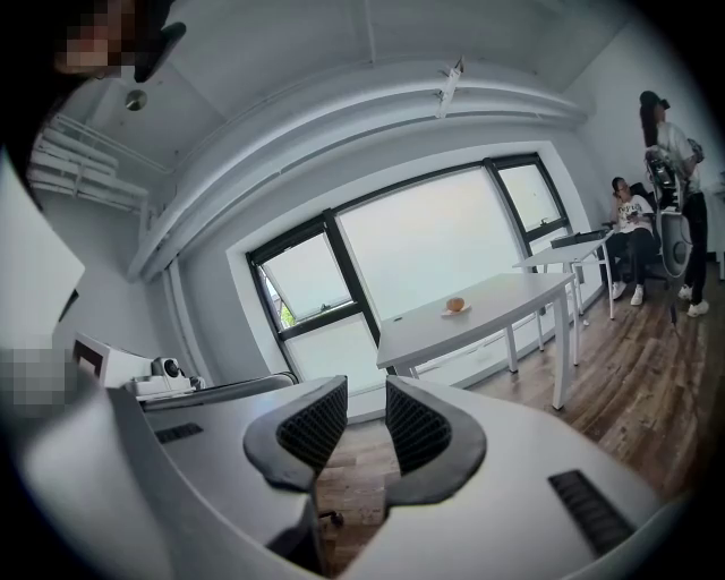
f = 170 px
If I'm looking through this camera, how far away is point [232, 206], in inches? 42.3 inches
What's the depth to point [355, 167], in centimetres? 109.4 centimetres
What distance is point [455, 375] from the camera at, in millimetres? 1194 millimetres
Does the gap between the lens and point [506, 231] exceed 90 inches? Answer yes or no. no
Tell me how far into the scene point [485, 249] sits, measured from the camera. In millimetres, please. 1364 millimetres
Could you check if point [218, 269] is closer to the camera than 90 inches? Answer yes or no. yes
